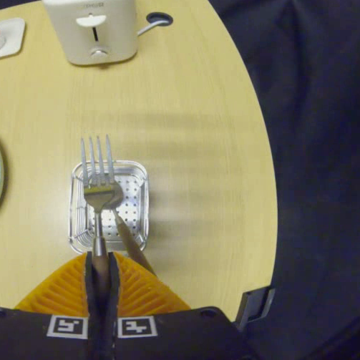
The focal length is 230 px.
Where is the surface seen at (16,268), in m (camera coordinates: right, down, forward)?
(-0.228, 0.165, 0.259)

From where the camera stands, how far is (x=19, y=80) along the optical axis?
29.5 centimetres

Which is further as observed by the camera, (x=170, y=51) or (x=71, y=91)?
(x=170, y=51)

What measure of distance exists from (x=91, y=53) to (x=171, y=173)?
0.240 m

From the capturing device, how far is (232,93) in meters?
0.376

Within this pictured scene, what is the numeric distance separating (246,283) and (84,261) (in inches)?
12.32

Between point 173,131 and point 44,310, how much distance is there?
31.5 centimetres

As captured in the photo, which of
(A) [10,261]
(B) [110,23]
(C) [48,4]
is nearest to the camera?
(C) [48,4]

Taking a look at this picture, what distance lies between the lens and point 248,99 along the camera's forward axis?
38.2 centimetres

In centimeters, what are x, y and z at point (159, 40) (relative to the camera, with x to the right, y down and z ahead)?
(-1.8, -29.3, 35.8)

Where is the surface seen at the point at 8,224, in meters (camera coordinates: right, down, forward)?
(-0.243, 0.085, 0.265)

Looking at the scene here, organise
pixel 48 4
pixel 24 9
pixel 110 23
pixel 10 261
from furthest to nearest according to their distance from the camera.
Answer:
pixel 24 9
pixel 10 261
pixel 110 23
pixel 48 4

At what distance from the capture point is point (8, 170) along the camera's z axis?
0.275 meters

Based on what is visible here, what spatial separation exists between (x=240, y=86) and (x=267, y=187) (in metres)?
0.205

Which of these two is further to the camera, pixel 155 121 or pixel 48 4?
pixel 155 121

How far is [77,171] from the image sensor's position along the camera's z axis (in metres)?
0.304

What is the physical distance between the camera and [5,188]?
10.65 inches

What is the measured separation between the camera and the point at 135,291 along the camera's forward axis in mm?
98

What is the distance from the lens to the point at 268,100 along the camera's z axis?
705mm

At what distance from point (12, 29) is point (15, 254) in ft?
1.718

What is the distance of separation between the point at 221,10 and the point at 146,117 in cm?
60.7

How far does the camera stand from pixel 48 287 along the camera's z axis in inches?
3.40

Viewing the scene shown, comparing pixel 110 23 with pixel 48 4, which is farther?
pixel 110 23
